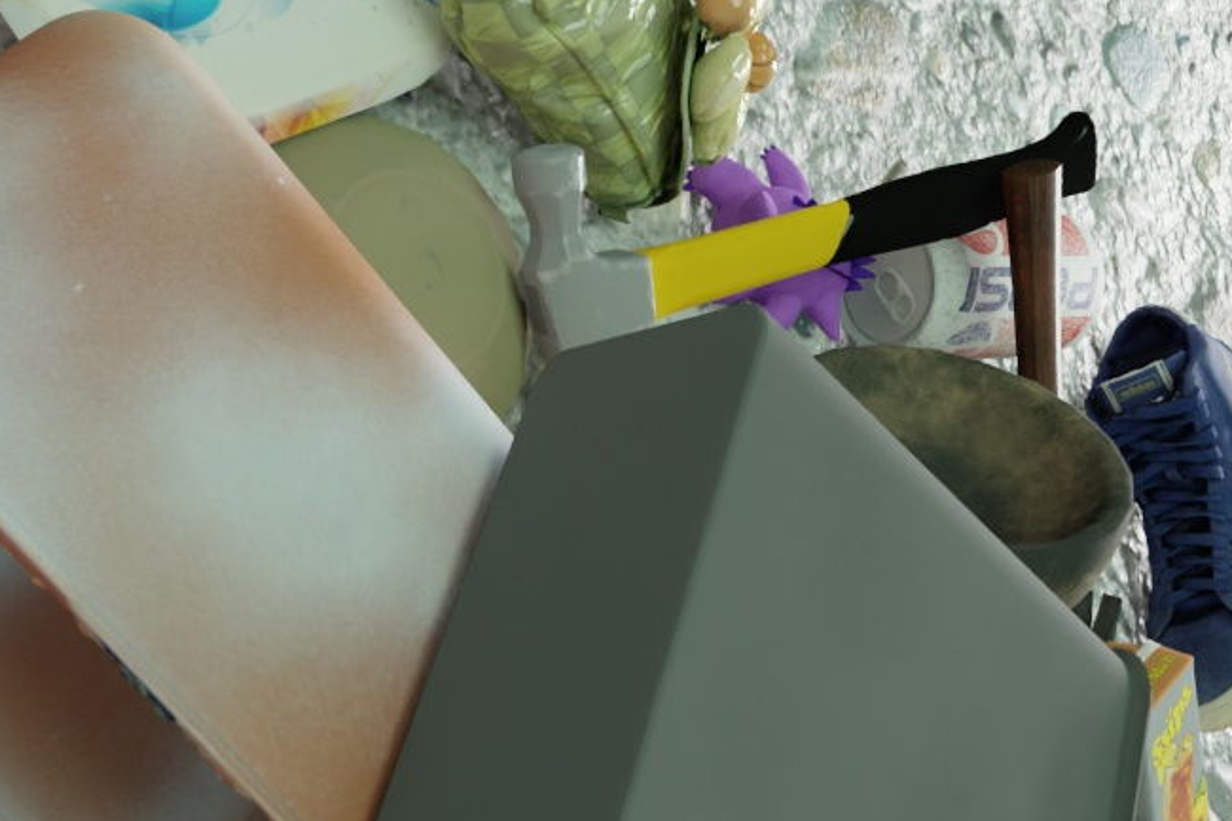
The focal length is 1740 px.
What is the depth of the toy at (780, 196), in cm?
82.1
